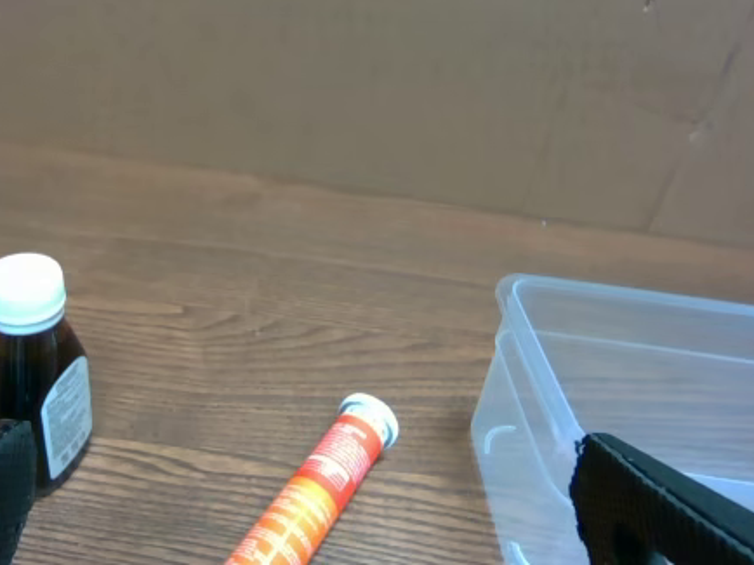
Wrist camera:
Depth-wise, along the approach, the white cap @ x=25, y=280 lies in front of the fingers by 0.118 m.
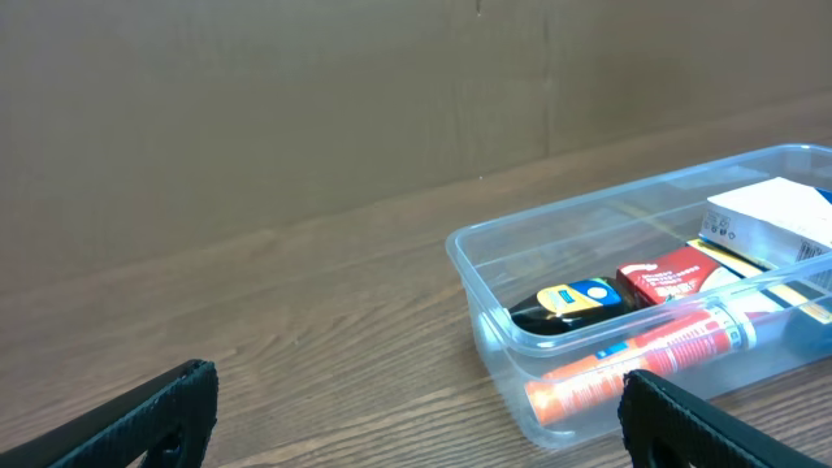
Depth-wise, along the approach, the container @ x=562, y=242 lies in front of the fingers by 0.225 m.
